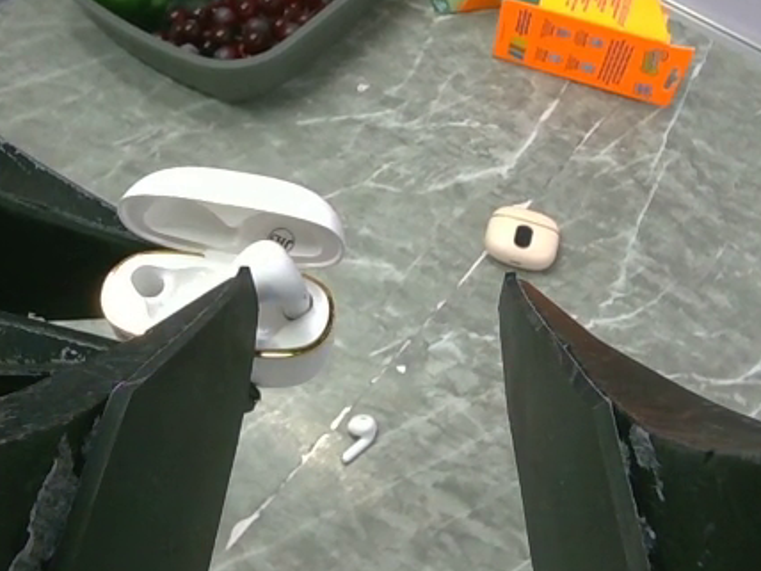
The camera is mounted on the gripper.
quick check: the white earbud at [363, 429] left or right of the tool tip Left.
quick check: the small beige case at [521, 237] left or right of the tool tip Right.
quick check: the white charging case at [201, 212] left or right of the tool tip Left.
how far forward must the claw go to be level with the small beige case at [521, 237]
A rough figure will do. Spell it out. Twenty-three centimetres.
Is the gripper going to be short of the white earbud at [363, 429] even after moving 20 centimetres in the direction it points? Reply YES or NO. NO.
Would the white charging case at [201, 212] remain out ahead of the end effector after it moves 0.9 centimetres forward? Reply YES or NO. YES.
